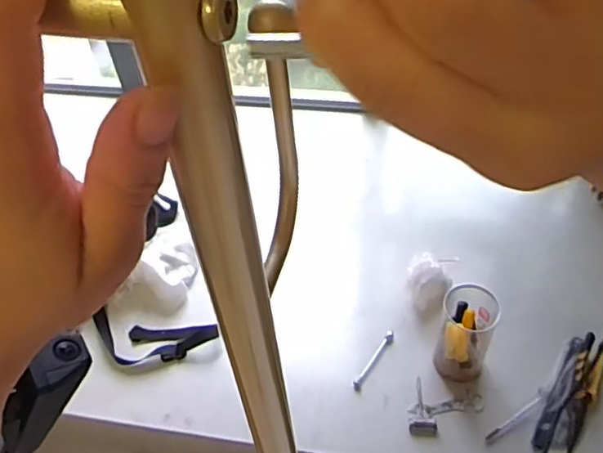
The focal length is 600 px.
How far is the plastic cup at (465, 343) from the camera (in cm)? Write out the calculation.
Edges: (476, 283), (457, 381)
True size ~ 16.7 cm
Size in pixels = sqrt((476 - 457)**2 + (381 - 283)**2) = 100 px
Distance from the camera = focal length * true size / size in pixels = 600 * 16.7 / 100 = 100.2 cm
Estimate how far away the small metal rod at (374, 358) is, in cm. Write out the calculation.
Edges: (393, 332), (354, 389)
True size ~ 12.2 cm
Size in pixels = sqrt((393 - 354)**2 + (389 - 332)**2) = 69 px
Distance from the camera = focal length * true size / size in pixels = 600 * 12.2 / 69 = 106.1 cm
